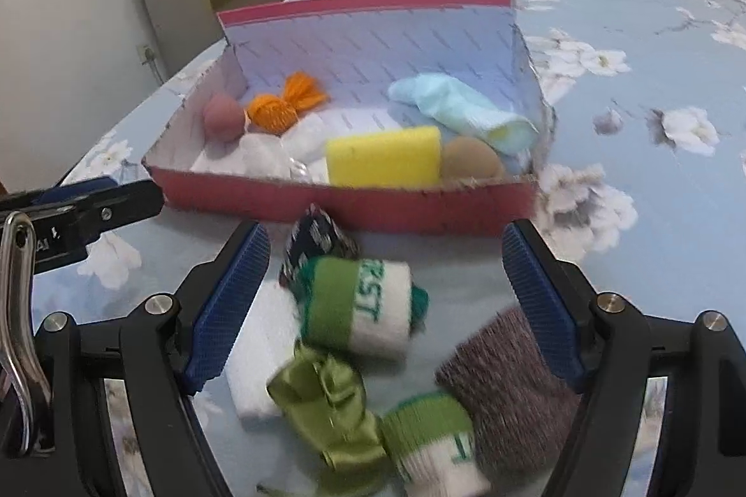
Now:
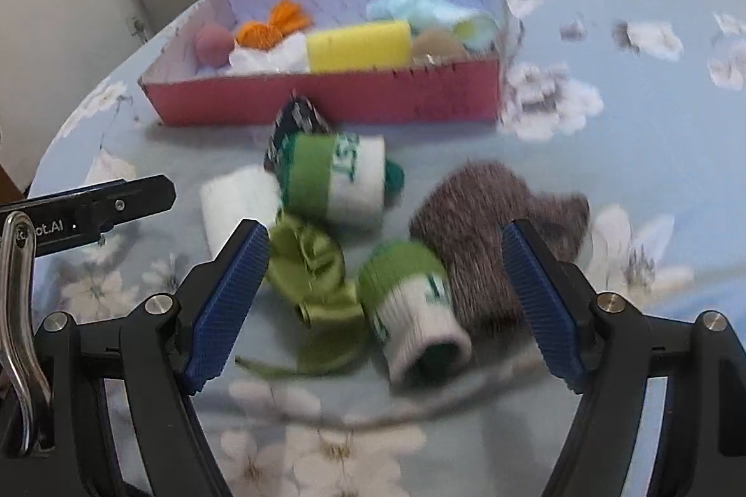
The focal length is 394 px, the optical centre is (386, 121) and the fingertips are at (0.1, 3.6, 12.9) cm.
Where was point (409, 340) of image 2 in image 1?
[434, 494]
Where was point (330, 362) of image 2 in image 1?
[350, 492]
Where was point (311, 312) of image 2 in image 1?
[334, 457]
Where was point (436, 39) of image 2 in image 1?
[467, 147]
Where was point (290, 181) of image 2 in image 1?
[310, 317]
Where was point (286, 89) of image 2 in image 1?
[303, 200]
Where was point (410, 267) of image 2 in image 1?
[437, 429]
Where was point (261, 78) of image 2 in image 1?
[276, 184]
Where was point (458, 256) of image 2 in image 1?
[485, 409]
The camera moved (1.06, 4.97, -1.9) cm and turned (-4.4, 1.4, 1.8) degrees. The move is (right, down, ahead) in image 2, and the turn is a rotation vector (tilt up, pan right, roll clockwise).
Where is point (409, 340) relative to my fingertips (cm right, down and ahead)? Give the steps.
Same point in image 1: (434, 494)
Lens distortion: too large to triangulate
Estimated depth ~ 12.0 cm
Right of the camera ~ 0.8 cm
Down from the camera ~ 7.5 cm
Offset = (right, down, depth) - fingertips = (0.8, 7.5, 12.0) - (0.1, 3.6, 12.9) = (0.7, 3.9, -0.9) cm
Would closing now pinch that exact spot? no
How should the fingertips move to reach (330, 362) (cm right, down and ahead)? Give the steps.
Same point in image 1: (350, 492)
Lens distortion: too large to triangulate
Estimated depth ~ 14.3 cm
Right of the camera ~ -2.4 cm
Down from the camera ~ 10.2 cm
Offset = (right, down, depth) - fingertips = (-2.4, 10.2, 14.3) - (0.1, 3.6, 12.9) = (-2.5, 6.6, 1.4) cm
Would closing now pinch that exact spot? no
